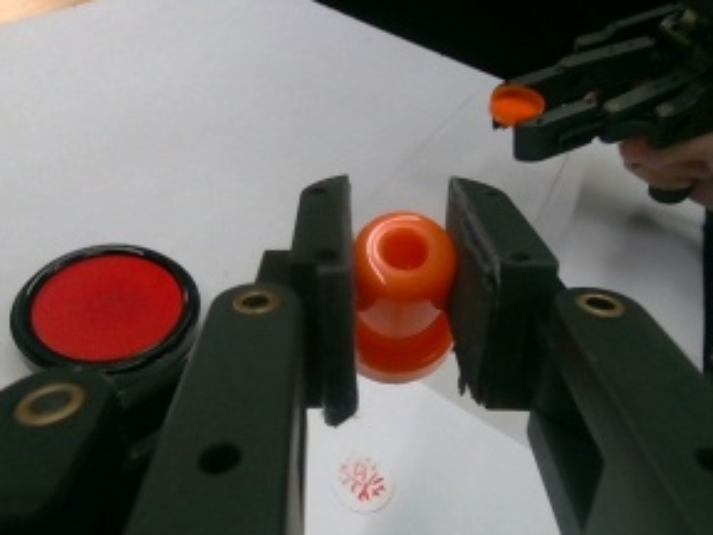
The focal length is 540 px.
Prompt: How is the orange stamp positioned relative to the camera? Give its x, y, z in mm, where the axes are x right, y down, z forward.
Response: [7, 2, 95]

